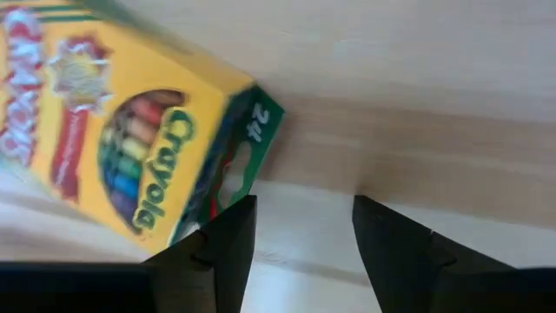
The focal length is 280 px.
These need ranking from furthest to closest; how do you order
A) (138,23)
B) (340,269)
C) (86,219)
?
(86,219) > (340,269) > (138,23)

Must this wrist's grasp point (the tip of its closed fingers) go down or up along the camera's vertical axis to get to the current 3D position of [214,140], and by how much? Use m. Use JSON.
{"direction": "up", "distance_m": 0.024}

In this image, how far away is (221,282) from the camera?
6.5cm

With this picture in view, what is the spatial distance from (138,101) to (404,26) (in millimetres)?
86

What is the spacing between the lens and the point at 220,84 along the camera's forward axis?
0.275 feet

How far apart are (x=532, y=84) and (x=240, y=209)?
0.324 ft

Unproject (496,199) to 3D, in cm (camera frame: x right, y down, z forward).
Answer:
(8.0, 1.5, 10.2)

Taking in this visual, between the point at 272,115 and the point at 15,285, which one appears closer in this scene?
the point at 15,285

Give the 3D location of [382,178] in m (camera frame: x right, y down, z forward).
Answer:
(0.040, 0.008, 0.109)

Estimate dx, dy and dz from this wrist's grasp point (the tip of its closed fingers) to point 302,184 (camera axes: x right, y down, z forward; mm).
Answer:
(0, -7, 8)

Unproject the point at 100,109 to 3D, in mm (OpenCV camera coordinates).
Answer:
(-58, -16, 91)

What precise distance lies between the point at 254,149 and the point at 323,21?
5.2cm

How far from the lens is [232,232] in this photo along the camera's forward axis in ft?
0.24

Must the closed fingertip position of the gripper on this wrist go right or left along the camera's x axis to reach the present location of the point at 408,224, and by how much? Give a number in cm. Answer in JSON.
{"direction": "right", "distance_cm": 2.5}

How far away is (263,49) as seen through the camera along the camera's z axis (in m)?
0.10

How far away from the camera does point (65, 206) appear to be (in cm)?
15.6

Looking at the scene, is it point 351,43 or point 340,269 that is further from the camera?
point 340,269

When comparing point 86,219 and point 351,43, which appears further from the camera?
point 86,219

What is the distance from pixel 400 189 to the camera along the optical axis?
109mm

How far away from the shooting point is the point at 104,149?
9.6cm

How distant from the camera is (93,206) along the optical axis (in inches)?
4.17

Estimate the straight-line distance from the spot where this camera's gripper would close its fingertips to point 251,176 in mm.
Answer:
26

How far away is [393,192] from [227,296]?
0.07 metres

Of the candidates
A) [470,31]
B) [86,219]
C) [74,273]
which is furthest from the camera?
[86,219]

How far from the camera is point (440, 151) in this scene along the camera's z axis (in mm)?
100

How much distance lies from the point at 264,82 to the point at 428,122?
6.0 centimetres
